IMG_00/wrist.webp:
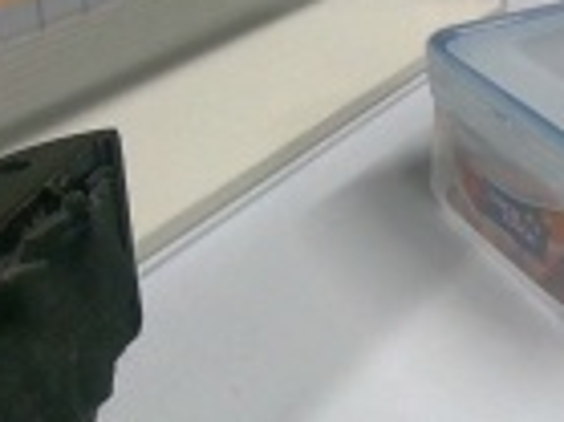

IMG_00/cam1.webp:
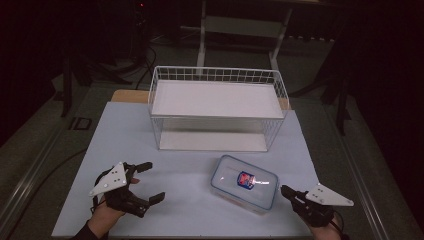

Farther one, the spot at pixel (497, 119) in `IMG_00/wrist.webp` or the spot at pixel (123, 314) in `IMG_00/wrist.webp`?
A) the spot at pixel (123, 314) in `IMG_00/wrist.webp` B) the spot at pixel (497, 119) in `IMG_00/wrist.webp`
B
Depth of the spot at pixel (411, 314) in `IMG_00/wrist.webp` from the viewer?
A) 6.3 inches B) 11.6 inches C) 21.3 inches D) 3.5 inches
B
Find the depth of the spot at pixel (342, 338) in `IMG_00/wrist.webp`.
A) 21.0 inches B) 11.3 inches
B
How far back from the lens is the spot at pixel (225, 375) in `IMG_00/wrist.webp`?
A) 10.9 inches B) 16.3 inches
A
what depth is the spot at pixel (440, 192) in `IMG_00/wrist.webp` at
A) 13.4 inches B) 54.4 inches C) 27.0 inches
A
